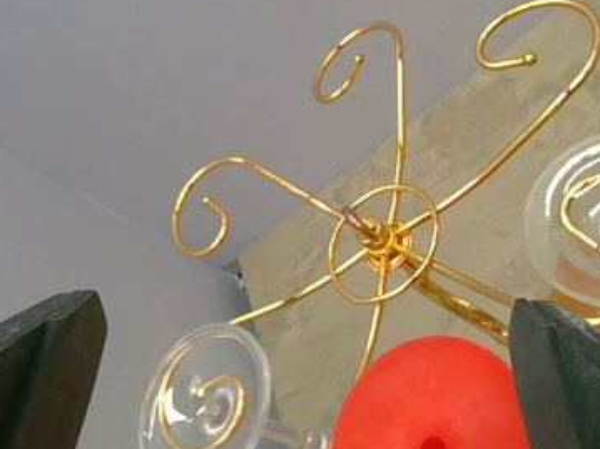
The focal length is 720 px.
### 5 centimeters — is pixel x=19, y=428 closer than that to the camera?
no

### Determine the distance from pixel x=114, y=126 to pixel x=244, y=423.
45.8 centimeters

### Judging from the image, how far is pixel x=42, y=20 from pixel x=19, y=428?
55.4 centimeters

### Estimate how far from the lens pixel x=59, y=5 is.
59.3 centimeters

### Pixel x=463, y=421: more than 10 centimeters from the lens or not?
yes

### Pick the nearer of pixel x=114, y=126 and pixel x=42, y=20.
pixel x=42, y=20

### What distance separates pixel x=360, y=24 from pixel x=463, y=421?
50.9 centimeters

